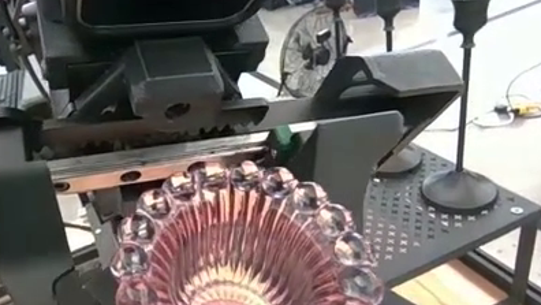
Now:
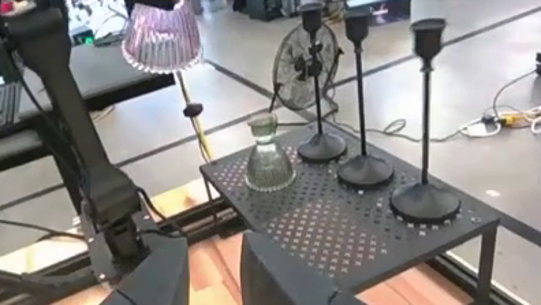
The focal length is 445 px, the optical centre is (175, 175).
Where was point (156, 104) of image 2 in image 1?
hidden
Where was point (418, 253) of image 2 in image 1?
[455, 246]
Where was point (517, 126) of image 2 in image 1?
[530, 115]
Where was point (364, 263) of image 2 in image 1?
[395, 256]
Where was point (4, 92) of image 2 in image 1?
[7, 80]
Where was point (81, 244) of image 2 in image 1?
[89, 235]
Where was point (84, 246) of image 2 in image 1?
[91, 238]
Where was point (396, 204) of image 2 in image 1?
[428, 193]
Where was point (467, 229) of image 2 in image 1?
[507, 220]
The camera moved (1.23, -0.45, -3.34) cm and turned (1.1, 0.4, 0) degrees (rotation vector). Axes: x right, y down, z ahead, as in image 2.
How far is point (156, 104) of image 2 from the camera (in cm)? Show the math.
In image 1: hidden, so can't triangulate
Depth by eye ≈ 365.6 cm
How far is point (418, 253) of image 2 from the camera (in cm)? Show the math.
In image 1: (455, 246)
Lens distortion: small
With the camera's turn undone = (455, 246) rotated by (-1.1, -0.4, 0) degrees = (452, 254)
Disparity in x = 452 - 418 = 34 px
Pixels from centre = 452 - 175 = 277 px
Depth = (focal length * move right - pixels from centre * move ahead) / disparity = (445 * 1.23 - 277 * (-3.34)) / 34 = (547.35 - (-925.18)) / 34 = 1472.53 / 34 = 43.3 cm
